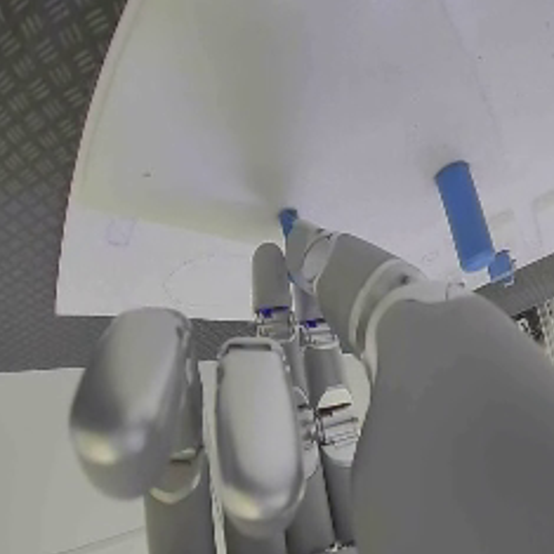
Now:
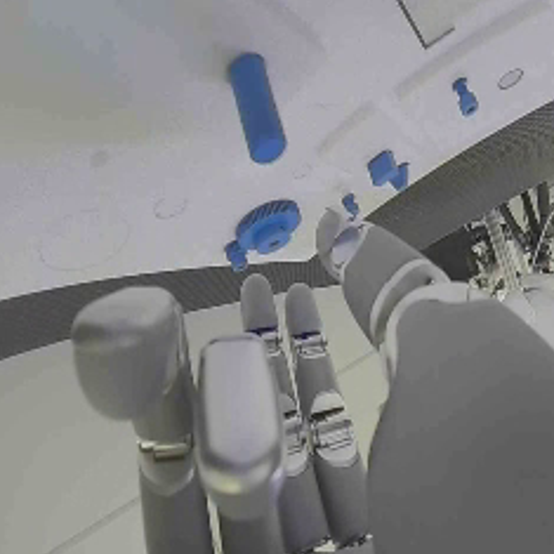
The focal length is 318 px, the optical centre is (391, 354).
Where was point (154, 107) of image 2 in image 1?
[351, 178]
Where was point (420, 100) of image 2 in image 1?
[549, 212]
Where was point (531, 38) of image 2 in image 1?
out of view
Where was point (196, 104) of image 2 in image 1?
[387, 186]
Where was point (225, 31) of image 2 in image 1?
[446, 131]
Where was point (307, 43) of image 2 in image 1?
[497, 158]
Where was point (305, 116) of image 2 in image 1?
hidden
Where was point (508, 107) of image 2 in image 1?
out of view
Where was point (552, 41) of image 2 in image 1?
out of view
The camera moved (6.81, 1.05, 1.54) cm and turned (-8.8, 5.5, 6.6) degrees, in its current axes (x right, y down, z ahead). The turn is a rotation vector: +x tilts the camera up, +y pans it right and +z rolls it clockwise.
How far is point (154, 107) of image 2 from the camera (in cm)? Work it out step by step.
Same point in image 1: (351, 178)
Lens distortion: too large to triangulate
Depth ≈ 10.2 cm
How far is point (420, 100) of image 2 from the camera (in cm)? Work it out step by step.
Same point in image 1: (549, 212)
Lens distortion: too large to triangulate
Depth ≈ 19.7 cm
